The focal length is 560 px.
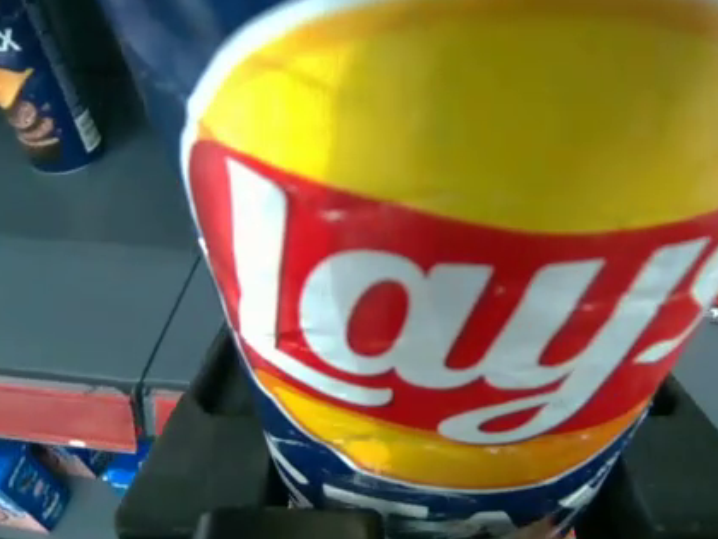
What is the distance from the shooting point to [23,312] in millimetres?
411

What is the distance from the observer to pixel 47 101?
50.1 centimetres

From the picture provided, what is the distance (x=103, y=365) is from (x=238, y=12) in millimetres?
378

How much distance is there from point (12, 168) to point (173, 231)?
191mm

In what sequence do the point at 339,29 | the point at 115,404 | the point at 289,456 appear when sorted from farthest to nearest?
the point at 115,404 > the point at 289,456 > the point at 339,29

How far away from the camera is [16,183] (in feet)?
1.67

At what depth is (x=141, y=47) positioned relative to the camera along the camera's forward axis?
47 millimetres

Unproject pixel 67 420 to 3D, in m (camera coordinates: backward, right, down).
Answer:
(-0.370, -0.188, 0.098)

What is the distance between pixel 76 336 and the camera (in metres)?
0.39

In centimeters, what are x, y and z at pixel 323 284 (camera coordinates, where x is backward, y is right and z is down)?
(-5.2, -0.3, 0.1)

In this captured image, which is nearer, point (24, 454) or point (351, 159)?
point (351, 159)

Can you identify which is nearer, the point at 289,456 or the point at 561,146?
the point at 561,146

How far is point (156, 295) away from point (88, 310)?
0.05 m

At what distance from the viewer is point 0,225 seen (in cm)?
47.6

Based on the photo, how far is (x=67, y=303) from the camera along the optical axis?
41.4cm

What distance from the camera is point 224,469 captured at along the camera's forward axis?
79 mm

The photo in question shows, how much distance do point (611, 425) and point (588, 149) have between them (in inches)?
1.52
